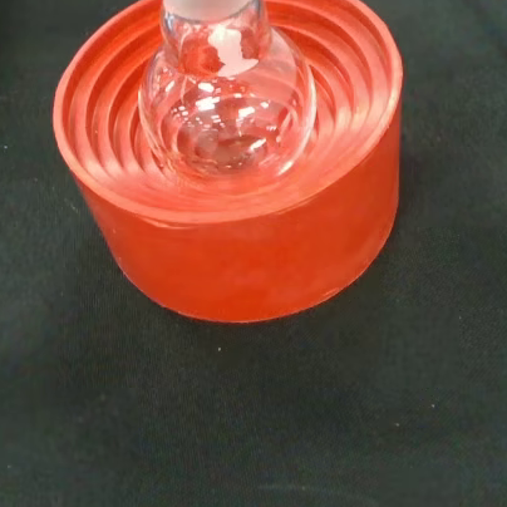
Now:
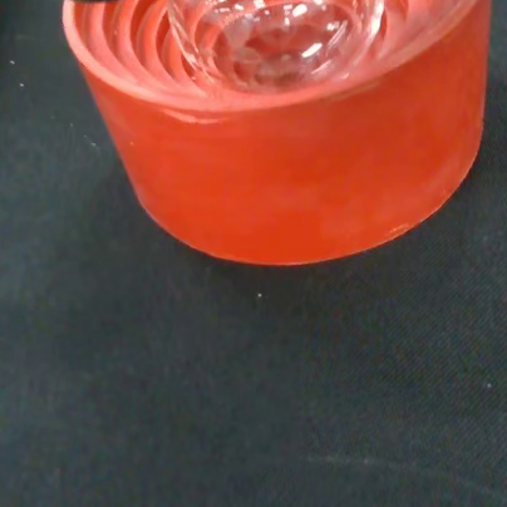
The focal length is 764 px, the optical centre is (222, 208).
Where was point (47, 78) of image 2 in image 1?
[28, 142]
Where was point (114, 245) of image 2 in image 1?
[97, 303]
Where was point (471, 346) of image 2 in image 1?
[384, 392]
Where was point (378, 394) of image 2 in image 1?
[313, 433]
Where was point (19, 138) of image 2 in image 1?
[8, 201]
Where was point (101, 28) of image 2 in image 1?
[85, 132]
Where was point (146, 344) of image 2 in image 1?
[128, 392]
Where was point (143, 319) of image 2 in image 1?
[125, 370]
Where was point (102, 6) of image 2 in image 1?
[85, 110]
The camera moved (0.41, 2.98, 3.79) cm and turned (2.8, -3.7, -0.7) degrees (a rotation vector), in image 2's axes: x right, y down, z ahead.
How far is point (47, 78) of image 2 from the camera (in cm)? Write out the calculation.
Same point in image 1: (28, 142)
Lens distortion: small
Without the rotation = (28, 142) rotated by (-2.8, 3.7, 0.7) degrees = (81, 178)
Shift in y = 178 - 78 = 100 px
Pixels from centre = 178 - 208 = -30 px
Depth = (focal length * move down - pixels from centre * move ahead) / shift = (764 * 2.98 - (-30) * 3.79) / 100 = (2276.72 - (-113.7)) / 100 = 2390.42 / 100 = 23.9 cm
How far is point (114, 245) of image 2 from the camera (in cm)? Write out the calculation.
Same point in image 1: (97, 303)
Lens distortion: small
Without the rotation = (97, 303) rotated by (-2.8, 3.7, 0.7) degrees = (145, 339)
Shift in y = 339 - 245 = 94 px
Pixels from centre = 339 - 208 = 131 px
Depth = (focal length * move down - pixels from centre * move ahead) / shift = (764 * 2.98 - 131 * 3.79) / 94 = (2276.72 - 496.49) / 94 = 1780.23 / 94 = 18.9 cm
